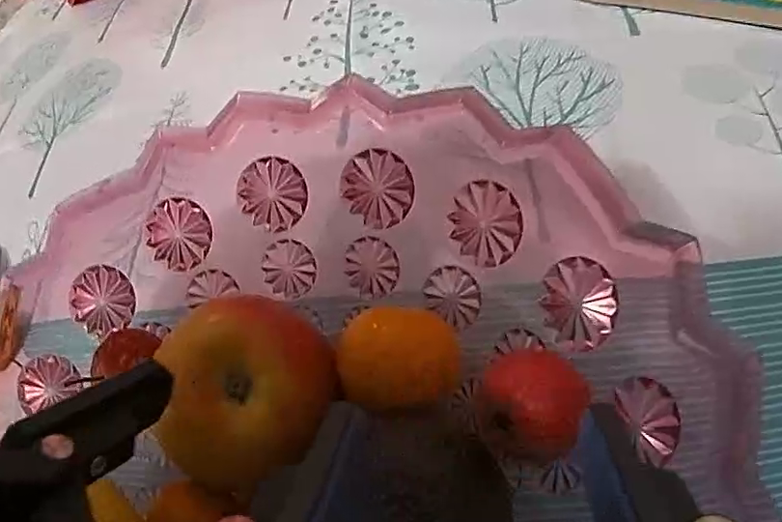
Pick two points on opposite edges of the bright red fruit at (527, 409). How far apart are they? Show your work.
True size ~ 3.5 cm
Endpoints: (508, 460), (550, 350)
Size in the image = sqrt((550 - 508)**2 + (460 - 350)**2) = 118 px
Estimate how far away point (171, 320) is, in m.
0.21
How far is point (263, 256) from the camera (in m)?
0.22
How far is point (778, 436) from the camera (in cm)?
18.9
